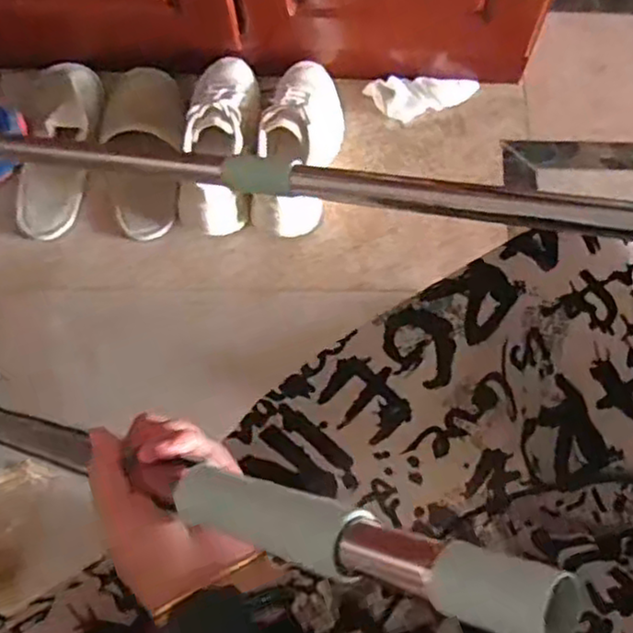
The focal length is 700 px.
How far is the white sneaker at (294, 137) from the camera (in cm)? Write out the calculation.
Edge pixels: (319, 63), (273, 235)
True size across the view: about 25.1 cm
Size in pixels = sqrt((319 - 273)^2 + (235 - 63)^2) = 178 px
Depth = focal length * true size / size in pixels = 700 * 25.1 / 178 = 98.7 cm
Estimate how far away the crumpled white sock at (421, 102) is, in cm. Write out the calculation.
Edge pixels: (362, 90), (474, 94)
True size across the view: about 17.4 cm
Size in pixels = sqrt((474 - 362)^2 + (94 - 90)^2) = 112 px
Depth = focal length * true size / size in pixels = 700 * 17.4 / 112 = 108.7 cm
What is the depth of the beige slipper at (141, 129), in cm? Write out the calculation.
Edge pixels: (146, 67), (132, 240)
True size across the view: about 24.7 cm
Size in pixels = sqrt((146 - 132)^2 + (240 - 67)^2) = 174 px
Depth = focal length * true size / size in pixels = 700 * 24.7 / 174 = 99.4 cm
